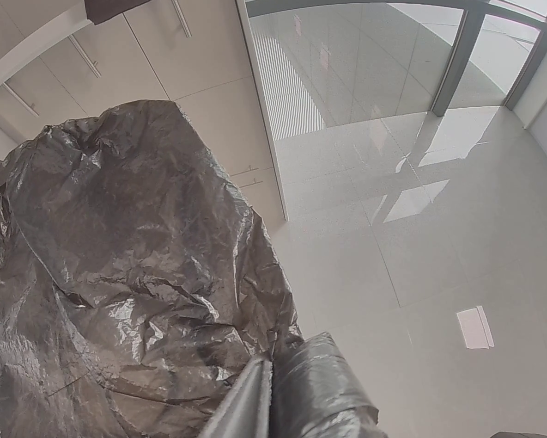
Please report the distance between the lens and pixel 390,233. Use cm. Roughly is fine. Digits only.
113

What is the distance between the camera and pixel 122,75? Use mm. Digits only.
456

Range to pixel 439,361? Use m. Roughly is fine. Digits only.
0.82

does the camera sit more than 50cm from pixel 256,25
yes

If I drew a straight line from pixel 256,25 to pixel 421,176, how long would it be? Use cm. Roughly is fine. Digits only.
116

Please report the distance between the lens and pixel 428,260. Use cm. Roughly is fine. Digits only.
104

